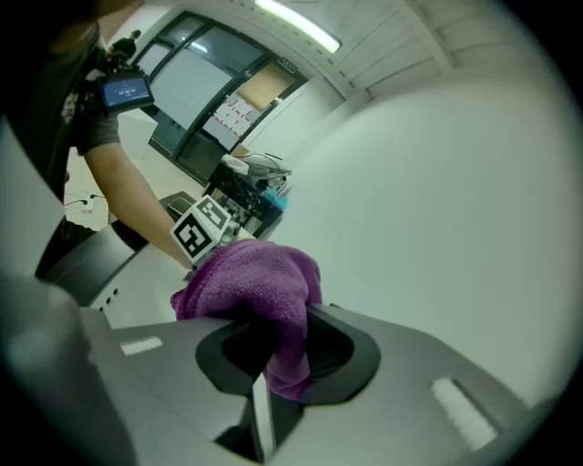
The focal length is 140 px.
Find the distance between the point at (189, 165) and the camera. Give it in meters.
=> 2.274 m
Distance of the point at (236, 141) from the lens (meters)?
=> 2.230 m
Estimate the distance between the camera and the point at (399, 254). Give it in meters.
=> 0.255 m
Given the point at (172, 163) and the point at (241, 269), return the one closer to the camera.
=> the point at (241, 269)
